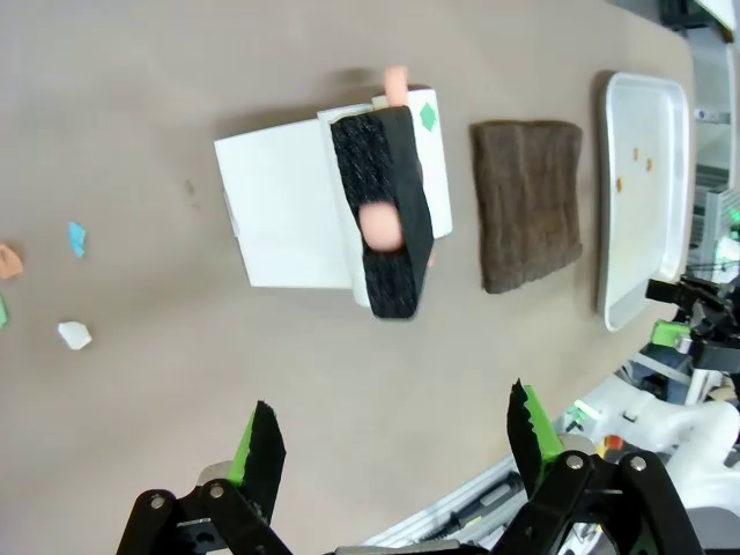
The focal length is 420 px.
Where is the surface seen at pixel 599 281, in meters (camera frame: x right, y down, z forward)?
(0.313, -0.026, 0.536)

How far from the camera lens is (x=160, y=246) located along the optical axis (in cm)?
24.7

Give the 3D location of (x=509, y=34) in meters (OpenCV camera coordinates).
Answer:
(0.127, -0.258, 0.335)

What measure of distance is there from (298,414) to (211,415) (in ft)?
0.252

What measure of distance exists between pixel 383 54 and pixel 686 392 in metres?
2.438

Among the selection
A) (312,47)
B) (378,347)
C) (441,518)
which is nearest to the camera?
(312,47)

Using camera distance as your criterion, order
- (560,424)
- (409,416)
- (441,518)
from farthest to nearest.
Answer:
(560,424)
(441,518)
(409,416)

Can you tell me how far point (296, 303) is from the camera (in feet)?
1.025

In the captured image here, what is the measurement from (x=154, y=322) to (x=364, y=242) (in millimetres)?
183

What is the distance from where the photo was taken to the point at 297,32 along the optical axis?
24.6 centimetres

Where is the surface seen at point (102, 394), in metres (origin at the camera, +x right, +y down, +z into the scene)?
(-0.199, 0.069, 0.250)

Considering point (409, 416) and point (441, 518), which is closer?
point (409, 416)

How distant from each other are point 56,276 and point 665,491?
0.314 metres

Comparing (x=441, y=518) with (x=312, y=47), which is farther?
(x=441, y=518)

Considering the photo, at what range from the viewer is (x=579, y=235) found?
0.463 m

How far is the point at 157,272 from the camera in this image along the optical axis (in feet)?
0.823

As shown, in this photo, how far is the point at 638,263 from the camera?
60.1cm

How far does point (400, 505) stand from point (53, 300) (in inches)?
16.67

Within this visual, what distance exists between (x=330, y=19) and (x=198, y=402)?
0.991 feet

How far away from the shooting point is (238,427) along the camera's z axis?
12.49 inches

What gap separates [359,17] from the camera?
0.263 meters

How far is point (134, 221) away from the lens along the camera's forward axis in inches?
9.17
